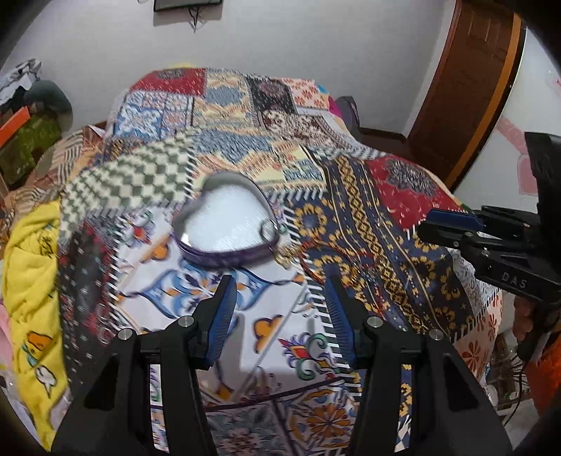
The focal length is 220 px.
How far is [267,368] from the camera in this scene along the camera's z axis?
13.8 cm

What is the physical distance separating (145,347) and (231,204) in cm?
17.1

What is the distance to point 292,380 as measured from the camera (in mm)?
133

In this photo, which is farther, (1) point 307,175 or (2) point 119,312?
(1) point 307,175

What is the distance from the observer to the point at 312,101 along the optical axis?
0.656m

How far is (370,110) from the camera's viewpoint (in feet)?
5.351

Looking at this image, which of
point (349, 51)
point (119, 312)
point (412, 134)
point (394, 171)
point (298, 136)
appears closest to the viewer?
point (119, 312)

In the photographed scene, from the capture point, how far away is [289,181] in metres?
0.263

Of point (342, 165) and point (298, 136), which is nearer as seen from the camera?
point (342, 165)

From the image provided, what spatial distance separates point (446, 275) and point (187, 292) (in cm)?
28.4

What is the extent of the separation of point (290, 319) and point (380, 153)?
0.429 metres

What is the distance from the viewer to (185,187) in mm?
241

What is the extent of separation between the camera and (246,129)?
1.277 ft

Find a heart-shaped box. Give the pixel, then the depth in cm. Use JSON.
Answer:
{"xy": [228, 225], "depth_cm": 20.4}

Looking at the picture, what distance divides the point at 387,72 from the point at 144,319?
2078 millimetres

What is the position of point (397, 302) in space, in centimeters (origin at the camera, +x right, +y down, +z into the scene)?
(13.2, 8.7, 20.7)

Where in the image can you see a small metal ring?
(268, 230)

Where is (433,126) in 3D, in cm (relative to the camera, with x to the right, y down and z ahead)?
(143.6, -94.1, 149.1)

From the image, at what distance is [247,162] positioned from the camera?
0.272 meters

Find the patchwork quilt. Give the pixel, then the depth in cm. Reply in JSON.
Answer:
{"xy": [354, 225], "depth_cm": 27.4}
